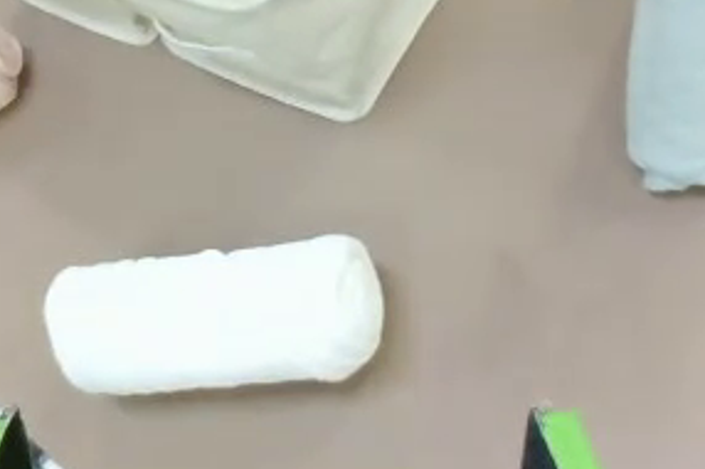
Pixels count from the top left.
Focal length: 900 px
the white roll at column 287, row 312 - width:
8.1 centimetres
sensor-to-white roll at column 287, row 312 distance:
50.8 centimetres
